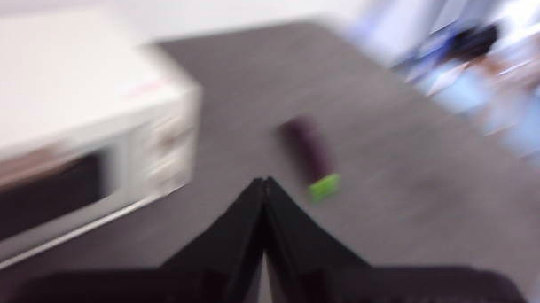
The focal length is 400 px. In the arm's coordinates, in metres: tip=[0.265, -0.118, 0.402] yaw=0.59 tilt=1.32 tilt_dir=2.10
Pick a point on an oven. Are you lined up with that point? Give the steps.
Oven: pixel (60, 73)
Where the gripper would land if it went straight down: below the picture
Offset right in the picture ≈ -0.176 m
Offset up in the picture ≈ 0.275 m
Picture right, in the arm's axes = (cos(yaw), sin(yaw)) = (cos(0.59), sin(0.59)) = (0.831, 0.556)
Picture up, in the arm's axes = (-sin(yaw), cos(yaw)) = (-0.556, 0.831)
Move = offset right · picture right + offset up · picture up = -0.176 · (0.831, 0.556) + 0.275 · (-0.556, 0.831) = (-0.299, 0.131) m
New position = tip + move = (0.265, -0.118) + (-0.299, 0.131) = (-0.034, 0.013) m
Distance to move = √((-0.299)² + 0.131²) = 0.326 m
Lined up (within 0.02 m)? 0.326 ≥ 0.02, so no
